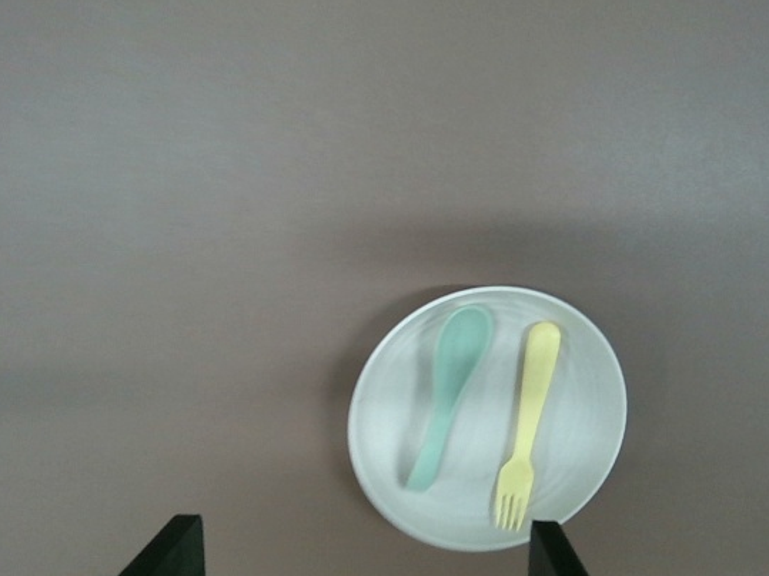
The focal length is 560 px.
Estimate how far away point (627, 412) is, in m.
0.42
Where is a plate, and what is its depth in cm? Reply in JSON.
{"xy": [584, 421], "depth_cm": 41.5}
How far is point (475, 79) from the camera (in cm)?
35.3
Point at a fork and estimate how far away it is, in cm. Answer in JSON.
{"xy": [542, 347], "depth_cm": 39.3}
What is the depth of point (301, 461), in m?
0.40
